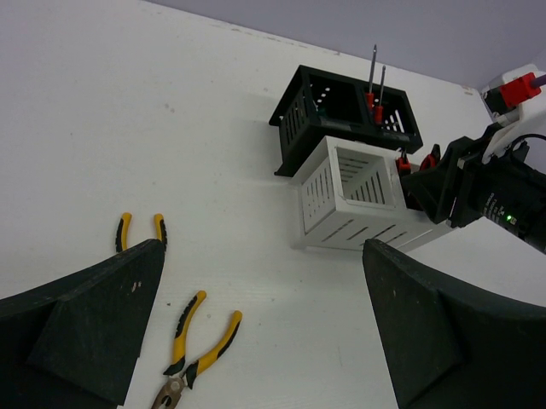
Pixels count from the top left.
Operator: Report the depth value at the bench at 103,111.
Robot: 46.5 cm
Operator: Depth reading at the surface at 49,198?
Robot: 39.0 cm
Operator: Depth reading at the surface at 326,95?
Robot: 49.4 cm
Operator: Tell me the distance between the camera and the surface at 99,174.
Robot: 42.4 cm
Operator: dist the surface at 362,235 to the bench at 103,111?
Robot: 39.7 cm
Operator: What's the depth of the surface at 362,235 in this frame?
Robot: 44.2 cm
Operator: Give the depth of the surface at 111,124 relative to the camera.
Robot: 46.0 cm
